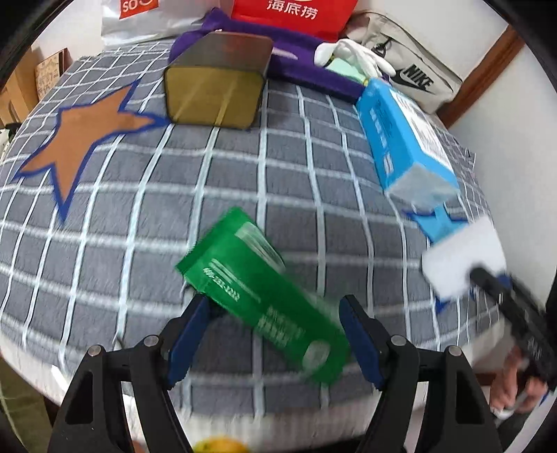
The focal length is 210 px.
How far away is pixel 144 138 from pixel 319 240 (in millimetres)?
165

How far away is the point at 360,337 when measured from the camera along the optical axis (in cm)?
8.1

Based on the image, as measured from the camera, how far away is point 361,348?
3.09 inches

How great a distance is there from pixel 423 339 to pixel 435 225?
0.423ft

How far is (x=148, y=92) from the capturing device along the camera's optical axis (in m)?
0.160

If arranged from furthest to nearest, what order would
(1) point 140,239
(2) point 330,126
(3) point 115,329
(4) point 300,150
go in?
(2) point 330,126 → (4) point 300,150 → (1) point 140,239 → (3) point 115,329

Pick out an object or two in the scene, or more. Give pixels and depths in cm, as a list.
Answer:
- green packet [265, 303]: 11.7 cm
- checked blanket [313, 174]: 17.0 cm

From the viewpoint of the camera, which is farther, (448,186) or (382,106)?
(382,106)

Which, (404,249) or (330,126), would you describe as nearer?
(404,249)

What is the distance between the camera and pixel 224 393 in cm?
9.8

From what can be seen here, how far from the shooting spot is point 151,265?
114 millimetres

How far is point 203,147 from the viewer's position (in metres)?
0.152

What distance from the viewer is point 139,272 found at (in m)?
0.110

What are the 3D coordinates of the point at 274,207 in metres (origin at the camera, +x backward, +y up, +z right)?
(-0.148, 0.024, 0.000)

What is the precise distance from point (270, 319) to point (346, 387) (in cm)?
7.6

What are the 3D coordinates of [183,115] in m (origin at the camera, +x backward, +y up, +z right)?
(-0.150, 0.109, -0.079)

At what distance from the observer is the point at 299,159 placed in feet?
0.564

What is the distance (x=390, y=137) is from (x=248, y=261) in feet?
0.594
